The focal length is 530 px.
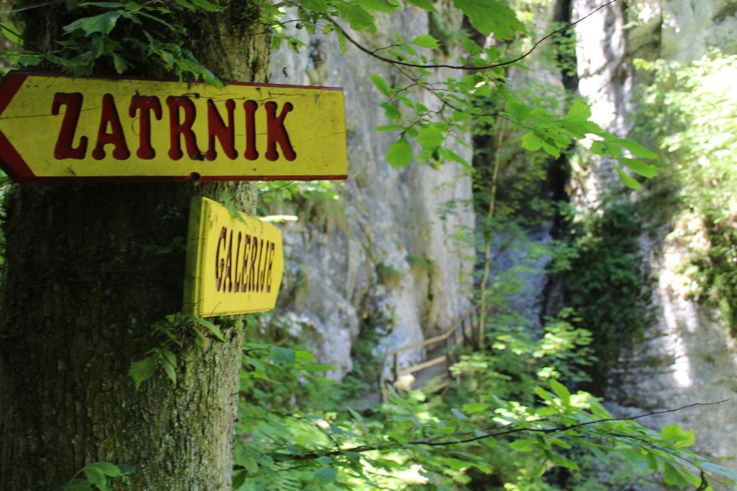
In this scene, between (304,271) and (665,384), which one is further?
(665,384)

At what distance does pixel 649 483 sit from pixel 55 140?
9.10m

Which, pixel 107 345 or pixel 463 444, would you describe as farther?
pixel 463 444

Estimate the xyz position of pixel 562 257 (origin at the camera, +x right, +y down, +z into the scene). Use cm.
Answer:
(323, 20, 889)

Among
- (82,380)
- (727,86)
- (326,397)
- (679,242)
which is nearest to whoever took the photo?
(82,380)

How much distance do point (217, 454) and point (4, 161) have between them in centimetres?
73

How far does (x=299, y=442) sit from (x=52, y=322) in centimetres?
141

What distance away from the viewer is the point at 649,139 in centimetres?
1084

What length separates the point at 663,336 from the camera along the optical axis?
9930 millimetres

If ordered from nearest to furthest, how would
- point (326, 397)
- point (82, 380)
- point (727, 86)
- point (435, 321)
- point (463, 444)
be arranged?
point (82, 380), point (463, 444), point (326, 397), point (727, 86), point (435, 321)

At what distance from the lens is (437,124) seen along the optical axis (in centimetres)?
151

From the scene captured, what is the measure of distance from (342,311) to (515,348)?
115 inches

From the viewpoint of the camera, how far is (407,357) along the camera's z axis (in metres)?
10.1

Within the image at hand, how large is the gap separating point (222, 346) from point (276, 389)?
4913mm

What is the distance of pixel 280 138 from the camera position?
1.23m

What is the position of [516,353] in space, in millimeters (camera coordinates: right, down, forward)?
(2080, 1518, 7496)

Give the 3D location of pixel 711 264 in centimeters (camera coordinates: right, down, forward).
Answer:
(616, 34, 959)

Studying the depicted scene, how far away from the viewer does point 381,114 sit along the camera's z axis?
34.5 ft

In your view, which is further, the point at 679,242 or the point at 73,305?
the point at 679,242

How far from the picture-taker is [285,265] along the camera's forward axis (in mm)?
7461

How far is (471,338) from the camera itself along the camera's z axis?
842 cm

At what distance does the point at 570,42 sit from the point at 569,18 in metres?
8.09

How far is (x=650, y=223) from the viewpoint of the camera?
1120 cm
